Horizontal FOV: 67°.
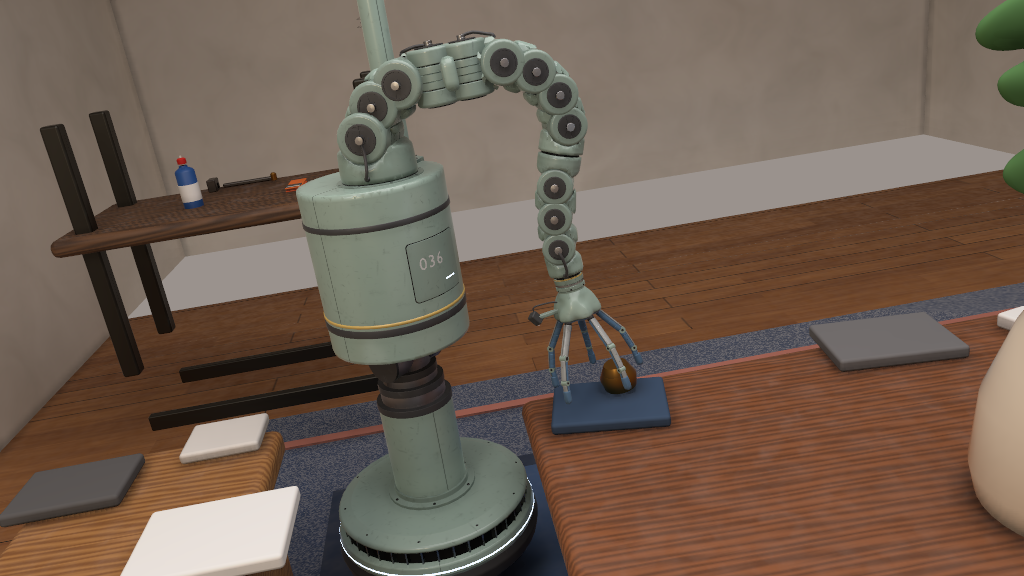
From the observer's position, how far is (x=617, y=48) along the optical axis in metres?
5.081

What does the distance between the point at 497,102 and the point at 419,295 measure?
12.551ft

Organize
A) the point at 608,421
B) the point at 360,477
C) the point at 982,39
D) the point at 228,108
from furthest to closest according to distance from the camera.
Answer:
the point at 228,108
the point at 360,477
the point at 608,421
the point at 982,39

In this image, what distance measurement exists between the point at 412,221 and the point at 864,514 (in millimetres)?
907

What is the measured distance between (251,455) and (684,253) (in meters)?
2.700

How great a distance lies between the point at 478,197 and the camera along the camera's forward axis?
528.5cm

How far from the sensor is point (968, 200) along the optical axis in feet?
13.131

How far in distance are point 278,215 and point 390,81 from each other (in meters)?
0.917

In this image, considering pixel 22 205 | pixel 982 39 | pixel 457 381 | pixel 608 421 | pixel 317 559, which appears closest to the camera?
pixel 982 39

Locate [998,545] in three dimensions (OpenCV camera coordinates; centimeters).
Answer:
(70.5, 37.3, 112.7)

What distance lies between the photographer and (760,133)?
212.15 inches

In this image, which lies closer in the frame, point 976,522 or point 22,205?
point 976,522

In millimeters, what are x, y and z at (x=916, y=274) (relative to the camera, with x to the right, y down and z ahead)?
(1662, -55, 3193)

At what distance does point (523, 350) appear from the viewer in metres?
3.025

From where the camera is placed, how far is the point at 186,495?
1464 millimetres

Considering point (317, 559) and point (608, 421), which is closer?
point (608, 421)

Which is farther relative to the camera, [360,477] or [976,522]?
[360,477]

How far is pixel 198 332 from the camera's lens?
373.4cm

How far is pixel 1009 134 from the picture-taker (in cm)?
472.5

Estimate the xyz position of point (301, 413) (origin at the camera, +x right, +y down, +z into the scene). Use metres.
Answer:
(-0.753, 0.449, 2.781)

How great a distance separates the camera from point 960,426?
1.415 metres

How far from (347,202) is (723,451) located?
0.828 metres

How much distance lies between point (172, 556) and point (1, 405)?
2121mm
